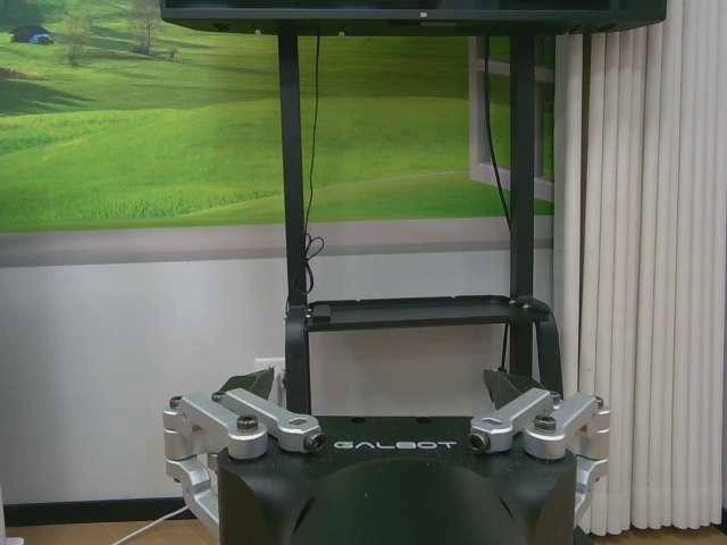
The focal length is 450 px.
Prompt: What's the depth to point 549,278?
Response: 112.7 centimeters

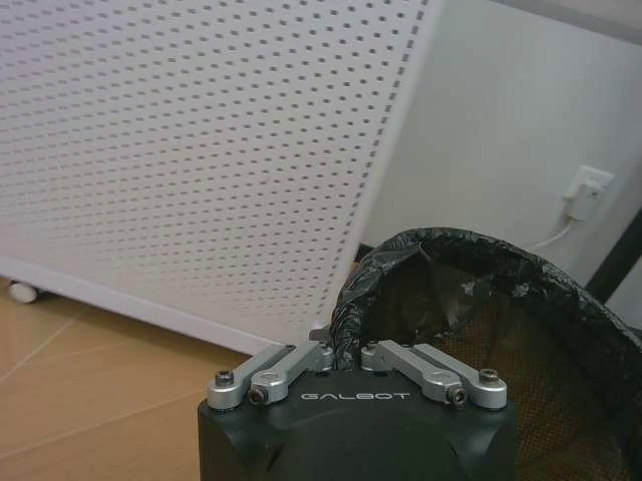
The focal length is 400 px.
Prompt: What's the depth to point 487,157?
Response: 95.7 centimeters

